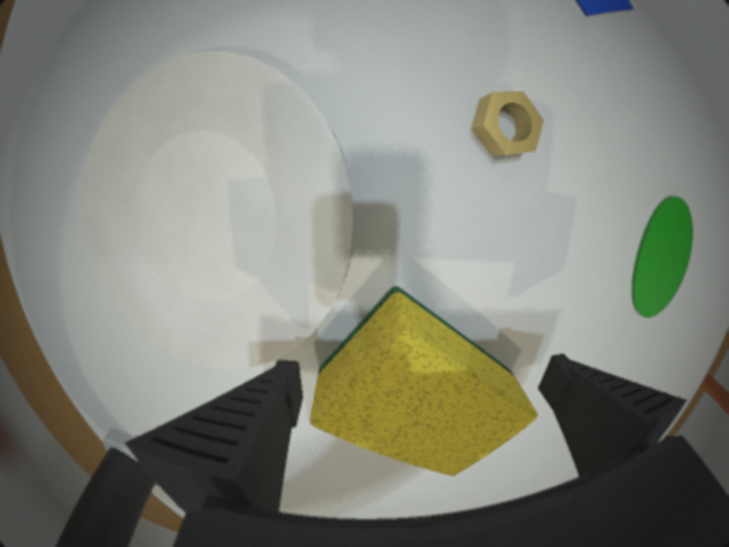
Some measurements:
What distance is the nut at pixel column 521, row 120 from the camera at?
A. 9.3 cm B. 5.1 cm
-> A
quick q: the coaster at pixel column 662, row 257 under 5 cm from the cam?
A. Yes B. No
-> B
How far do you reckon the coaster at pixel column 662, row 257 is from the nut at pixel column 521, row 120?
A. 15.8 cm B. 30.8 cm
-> A
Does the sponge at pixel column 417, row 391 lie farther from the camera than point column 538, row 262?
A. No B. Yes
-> A
